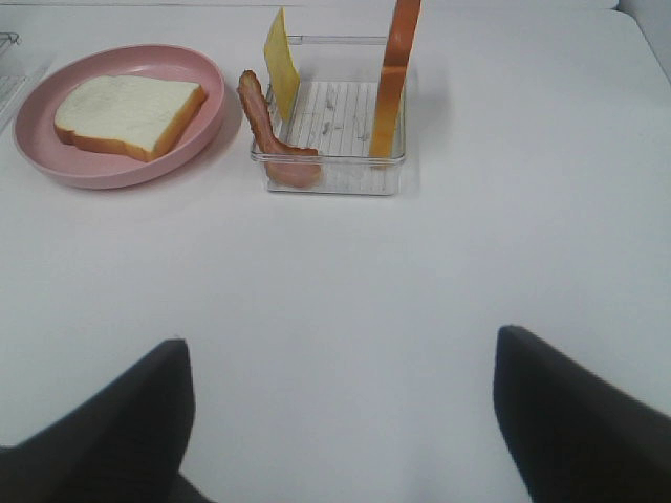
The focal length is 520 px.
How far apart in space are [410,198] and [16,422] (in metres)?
0.342

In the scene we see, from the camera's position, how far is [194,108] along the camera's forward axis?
21.27 inches

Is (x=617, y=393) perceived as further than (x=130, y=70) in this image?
No

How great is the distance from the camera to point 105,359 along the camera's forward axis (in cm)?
37.9

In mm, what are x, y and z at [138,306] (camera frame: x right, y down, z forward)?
(-152, 57, 407)

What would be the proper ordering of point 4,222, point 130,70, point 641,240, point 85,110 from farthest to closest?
point 130,70 → point 85,110 → point 4,222 → point 641,240

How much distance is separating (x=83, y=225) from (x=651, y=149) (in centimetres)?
52.3

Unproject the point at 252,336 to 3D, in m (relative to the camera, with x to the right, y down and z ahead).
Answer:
(-0.062, 0.077, 0.387)

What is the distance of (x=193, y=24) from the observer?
2.186 ft

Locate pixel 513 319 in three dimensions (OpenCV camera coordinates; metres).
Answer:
(0.131, 0.064, 0.389)

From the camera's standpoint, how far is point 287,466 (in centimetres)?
32.9

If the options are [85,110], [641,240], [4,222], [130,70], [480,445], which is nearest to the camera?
[480,445]

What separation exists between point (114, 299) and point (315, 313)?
15.8cm

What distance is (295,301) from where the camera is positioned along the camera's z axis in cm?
40.5

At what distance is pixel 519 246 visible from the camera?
43.1cm

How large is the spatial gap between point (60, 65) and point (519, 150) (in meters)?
0.525

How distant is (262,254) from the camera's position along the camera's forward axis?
0.436 meters

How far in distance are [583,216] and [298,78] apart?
32.2cm

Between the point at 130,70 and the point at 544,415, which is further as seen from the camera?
the point at 130,70

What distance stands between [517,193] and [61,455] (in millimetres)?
448

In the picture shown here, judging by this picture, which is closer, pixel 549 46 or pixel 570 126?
pixel 570 126

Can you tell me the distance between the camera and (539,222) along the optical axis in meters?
0.446

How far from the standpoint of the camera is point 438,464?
0.326m
